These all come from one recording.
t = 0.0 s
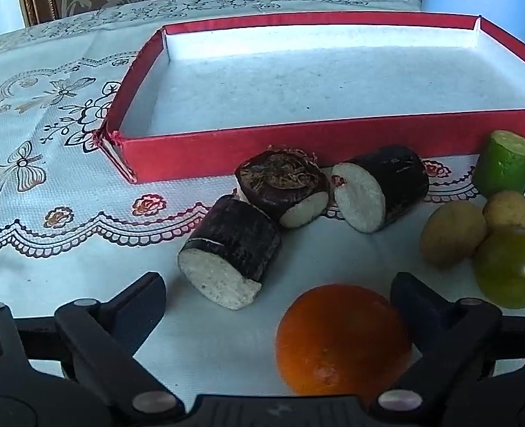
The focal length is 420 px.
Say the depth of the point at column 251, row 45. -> 355 millimeters
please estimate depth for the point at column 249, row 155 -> 213 millimeters
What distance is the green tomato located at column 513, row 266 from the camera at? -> 137 millimeters
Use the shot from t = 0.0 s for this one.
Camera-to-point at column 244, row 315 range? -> 162 millimeters
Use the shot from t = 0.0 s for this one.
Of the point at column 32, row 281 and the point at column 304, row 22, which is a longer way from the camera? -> the point at column 304, row 22
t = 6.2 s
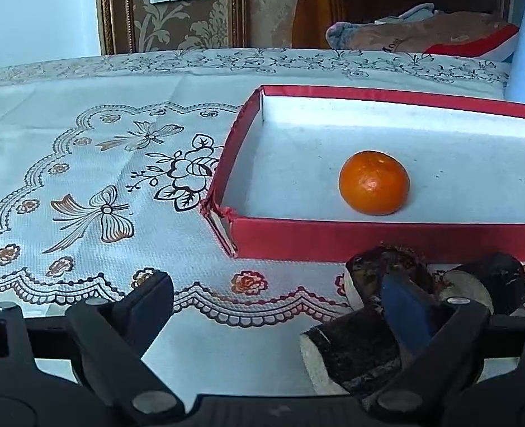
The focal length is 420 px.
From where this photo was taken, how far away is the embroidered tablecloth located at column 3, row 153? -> 334 millimeters
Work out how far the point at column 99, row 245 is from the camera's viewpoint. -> 233 millimeters
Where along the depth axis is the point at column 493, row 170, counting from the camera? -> 299 millimeters
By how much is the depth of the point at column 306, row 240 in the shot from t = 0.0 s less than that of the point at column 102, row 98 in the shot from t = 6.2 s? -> 252 millimeters
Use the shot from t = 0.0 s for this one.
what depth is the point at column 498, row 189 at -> 196 millimeters
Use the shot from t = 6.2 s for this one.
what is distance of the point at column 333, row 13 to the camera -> 1125 millimeters
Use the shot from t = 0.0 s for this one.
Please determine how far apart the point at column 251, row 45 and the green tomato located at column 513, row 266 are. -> 297 millimeters
